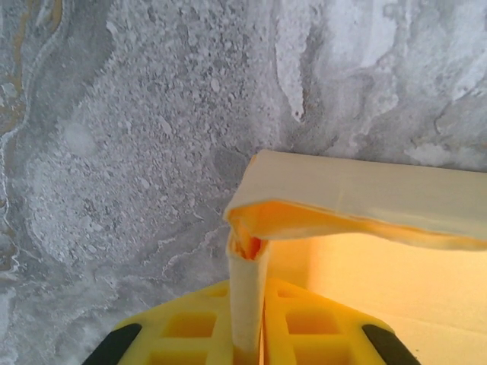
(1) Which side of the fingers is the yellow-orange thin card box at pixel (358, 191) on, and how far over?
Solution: 2 cm right
